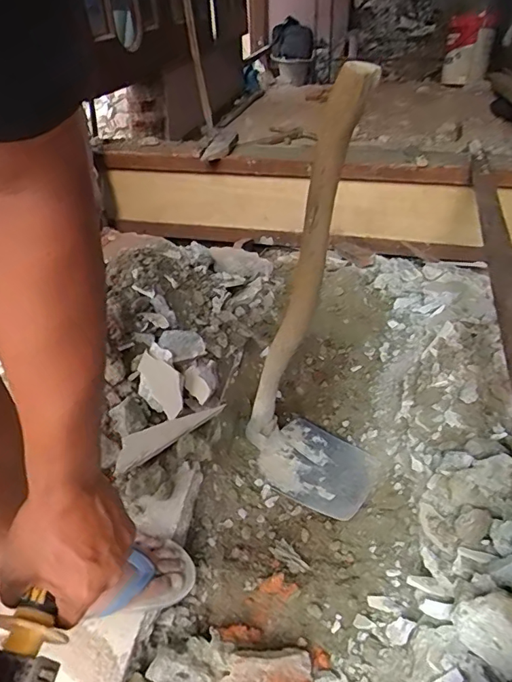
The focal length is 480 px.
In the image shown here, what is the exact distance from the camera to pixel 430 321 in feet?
3.98

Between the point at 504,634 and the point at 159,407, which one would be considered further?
the point at 159,407

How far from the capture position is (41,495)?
1.132ft

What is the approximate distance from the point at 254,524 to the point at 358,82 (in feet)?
2.31

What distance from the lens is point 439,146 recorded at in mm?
2173

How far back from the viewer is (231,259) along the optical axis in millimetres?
1385

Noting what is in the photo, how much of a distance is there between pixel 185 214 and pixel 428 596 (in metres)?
1.52

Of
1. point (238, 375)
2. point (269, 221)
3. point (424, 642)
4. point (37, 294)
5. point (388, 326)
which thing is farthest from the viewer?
point (269, 221)

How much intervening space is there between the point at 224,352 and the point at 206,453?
0.27 metres

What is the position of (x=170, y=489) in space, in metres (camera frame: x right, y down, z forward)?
(-0.140, 0.243, 0.788)

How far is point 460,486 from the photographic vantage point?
0.72m

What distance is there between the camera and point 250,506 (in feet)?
2.88

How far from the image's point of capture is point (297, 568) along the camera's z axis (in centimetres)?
78.6

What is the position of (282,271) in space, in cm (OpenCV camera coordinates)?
(8.3, -22.2, 153.5)

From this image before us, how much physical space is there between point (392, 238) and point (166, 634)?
130.0cm

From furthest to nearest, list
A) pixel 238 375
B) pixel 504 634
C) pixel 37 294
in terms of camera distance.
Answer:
pixel 238 375 > pixel 504 634 > pixel 37 294

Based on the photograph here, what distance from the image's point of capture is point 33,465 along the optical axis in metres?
0.34

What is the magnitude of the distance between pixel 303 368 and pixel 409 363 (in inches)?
10.28

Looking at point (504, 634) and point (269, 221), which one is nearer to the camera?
point (504, 634)

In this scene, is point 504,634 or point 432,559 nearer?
point 504,634

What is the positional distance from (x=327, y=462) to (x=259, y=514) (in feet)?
0.60

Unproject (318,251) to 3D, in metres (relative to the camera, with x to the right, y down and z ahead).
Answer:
(0.083, -0.119, 0.635)

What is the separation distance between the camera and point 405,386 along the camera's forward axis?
102.0 centimetres
